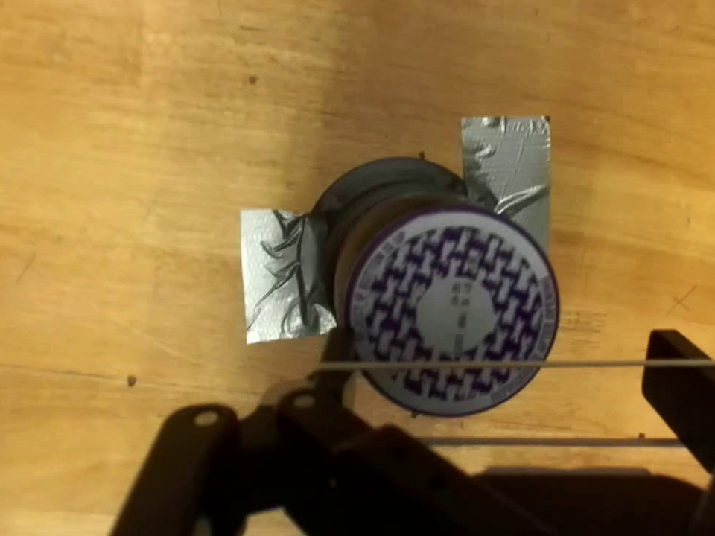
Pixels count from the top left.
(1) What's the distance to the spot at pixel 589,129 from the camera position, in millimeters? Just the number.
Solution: 286
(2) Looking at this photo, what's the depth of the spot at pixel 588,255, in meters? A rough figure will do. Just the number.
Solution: 0.30
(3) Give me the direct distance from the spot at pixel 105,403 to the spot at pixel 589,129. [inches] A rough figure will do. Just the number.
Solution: 12
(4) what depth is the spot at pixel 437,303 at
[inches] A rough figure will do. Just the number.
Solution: 6
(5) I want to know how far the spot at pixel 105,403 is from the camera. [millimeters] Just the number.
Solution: 302
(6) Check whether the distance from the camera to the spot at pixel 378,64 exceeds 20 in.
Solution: no
